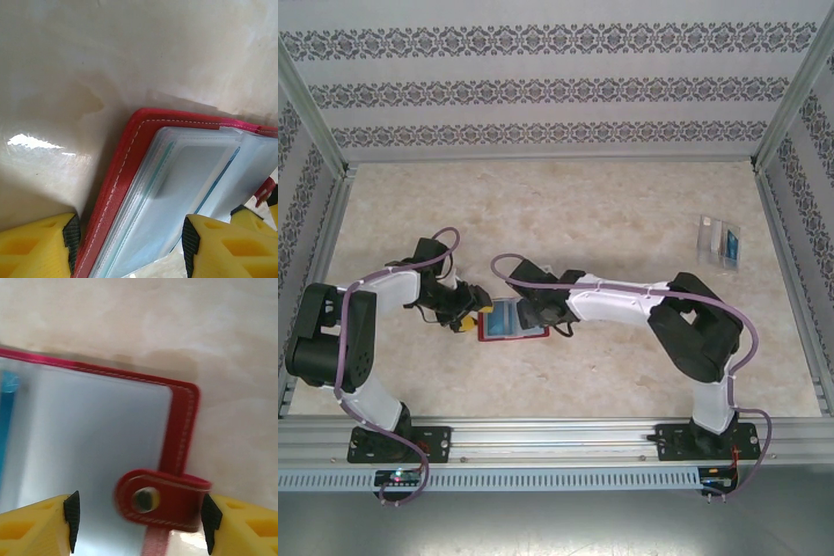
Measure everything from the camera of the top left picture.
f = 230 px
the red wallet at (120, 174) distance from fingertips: 0.027 m
